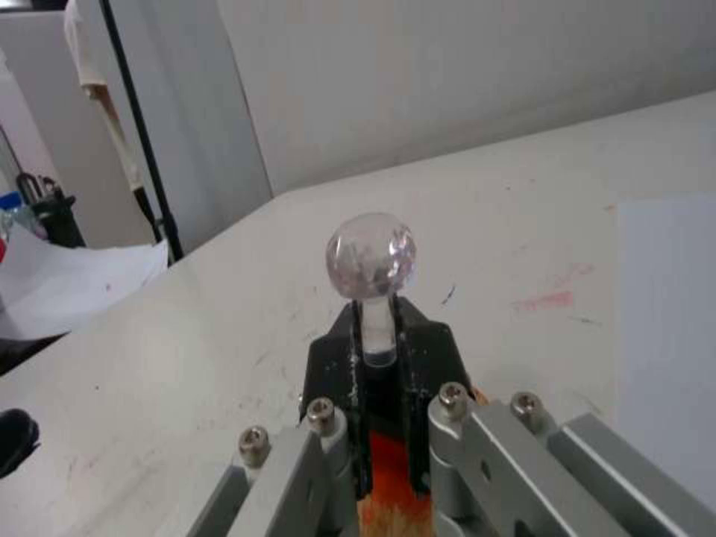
<question>Which one is more distant from the lens: point [149, 427] or the knob at [371, 255]?
[1] point [149, 427]
[2] the knob at [371, 255]</question>
<answer>[1]</answer>
<question>Tell me how far into the scene point [468, 215] sits, measured from the camera.
[1] 19.5in
[2] 13.1in
[3] 28.9in
[4] 8.8in</question>
<answer>[2]</answer>
<question>How far from the camera would you say point [397, 201] is?
[1] 29.0in
[2] 17.0in</question>
<answer>[2]</answer>
<question>Tell me the distance from the viewpoint to point [647, 423].
[1] 31.6in
[2] 5.3in
[3] 9.6in
[4] 17.4in</question>
<answer>[2]</answer>
<question>need distance point [144, 60] to the knob at [371, 255]
[1] 70.7in
[2] 38.6in
[3] 129.6in
[4] 237.5in</question>
<answer>[2]</answer>
<question>In this picture, how far from the camera is point [459, 316]?
[1] 2.1in
[2] 3.4in
[3] 8.7in
[4] 5.4in</question>
<answer>[3]</answer>
<question>Point [647, 423] and point [468, 435]: distance?
[1] 7.0in
[2] 4.0in</question>
<answer>[2]</answer>
<question>Which of these is closer to the viewer: point [144, 60] or point [468, 435]?
[1] point [468, 435]
[2] point [144, 60]</question>
<answer>[1]</answer>
